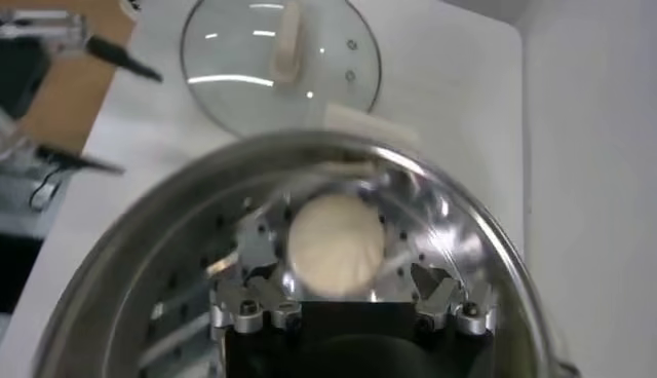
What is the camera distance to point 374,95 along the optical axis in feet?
1.62

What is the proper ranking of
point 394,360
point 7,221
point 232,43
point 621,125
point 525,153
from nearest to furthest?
1. point 394,360
2. point 621,125
3. point 232,43
4. point 525,153
5. point 7,221

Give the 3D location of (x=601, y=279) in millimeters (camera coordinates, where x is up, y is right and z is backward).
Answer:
(-100, 302, -374)

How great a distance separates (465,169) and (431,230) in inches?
10.94

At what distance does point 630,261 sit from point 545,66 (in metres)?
0.33

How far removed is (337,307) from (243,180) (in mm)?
132

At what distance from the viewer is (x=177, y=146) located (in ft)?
1.38

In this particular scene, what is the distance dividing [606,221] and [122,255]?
479mm

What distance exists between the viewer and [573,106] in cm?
46.6

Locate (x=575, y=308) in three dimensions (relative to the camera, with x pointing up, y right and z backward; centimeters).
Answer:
(-14.0, 28.9, -39.5)

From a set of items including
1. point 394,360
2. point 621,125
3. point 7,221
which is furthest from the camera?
point 7,221

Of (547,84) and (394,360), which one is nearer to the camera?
(394,360)

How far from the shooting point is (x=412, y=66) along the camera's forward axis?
530 millimetres

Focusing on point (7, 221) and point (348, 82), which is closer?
point (348, 82)

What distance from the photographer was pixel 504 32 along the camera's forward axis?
0.59 meters

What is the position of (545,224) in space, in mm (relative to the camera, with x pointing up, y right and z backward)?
(-47, 298, -467)

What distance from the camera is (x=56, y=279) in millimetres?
358

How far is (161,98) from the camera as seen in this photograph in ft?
1.42

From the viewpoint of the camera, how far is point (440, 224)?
0.25m

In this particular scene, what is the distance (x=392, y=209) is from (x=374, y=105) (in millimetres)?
274

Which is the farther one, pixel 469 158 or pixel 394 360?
pixel 469 158

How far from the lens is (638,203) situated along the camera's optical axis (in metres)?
0.36

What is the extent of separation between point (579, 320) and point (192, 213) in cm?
43.5
